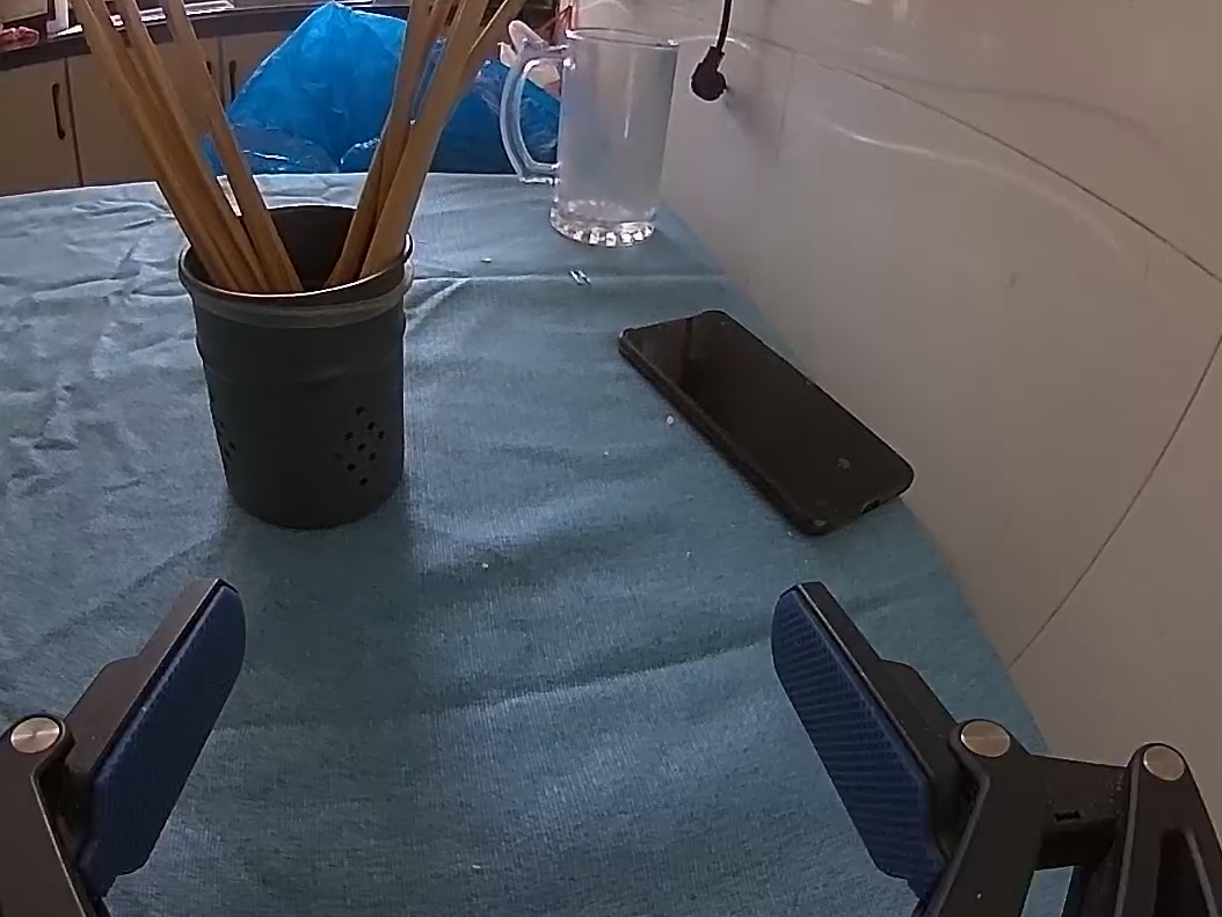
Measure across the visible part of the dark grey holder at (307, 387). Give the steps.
Physical size ≈ 12.5 cm
Edges: (278, 208), (348, 522)
Size in the image = √((348 − 278)² + (522 − 208)²) = 322 px
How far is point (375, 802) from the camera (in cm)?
17.3
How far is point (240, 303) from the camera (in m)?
0.204
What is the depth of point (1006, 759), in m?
0.061
